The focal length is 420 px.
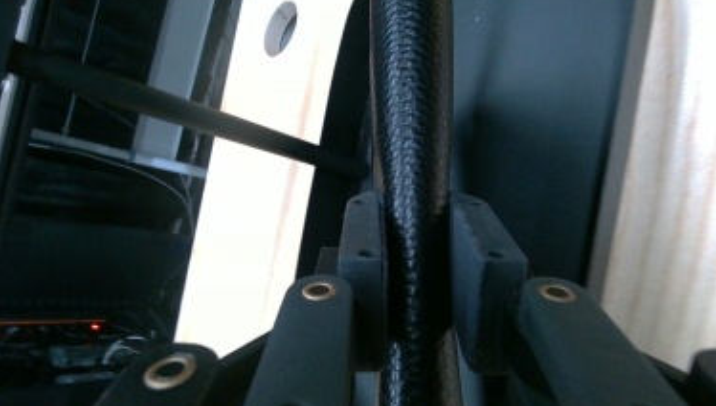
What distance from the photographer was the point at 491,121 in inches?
8.05

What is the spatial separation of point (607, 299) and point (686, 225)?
0.039 m

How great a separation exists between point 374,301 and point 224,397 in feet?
0.100

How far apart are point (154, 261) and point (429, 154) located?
1.482 metres

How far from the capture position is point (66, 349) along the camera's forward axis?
136.2 centimetres

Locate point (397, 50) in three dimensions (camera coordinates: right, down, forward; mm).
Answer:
(11, -42, 113)

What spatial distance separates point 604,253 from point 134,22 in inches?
66.10

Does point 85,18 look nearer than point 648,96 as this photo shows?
No

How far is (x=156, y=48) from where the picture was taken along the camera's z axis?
1.505 metres

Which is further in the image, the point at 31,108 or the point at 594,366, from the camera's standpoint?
the point at 31,108

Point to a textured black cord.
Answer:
[410, 165]

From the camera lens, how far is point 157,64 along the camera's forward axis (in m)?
1.431

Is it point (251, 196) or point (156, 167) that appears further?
point (156, 167)

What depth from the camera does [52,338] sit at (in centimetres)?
132.6

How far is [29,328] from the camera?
4.188 feet

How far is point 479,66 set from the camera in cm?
21.4

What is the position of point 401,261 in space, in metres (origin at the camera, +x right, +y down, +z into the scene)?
(0.010, 0.014, 0.097)

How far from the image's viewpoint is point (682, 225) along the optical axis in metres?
0.145
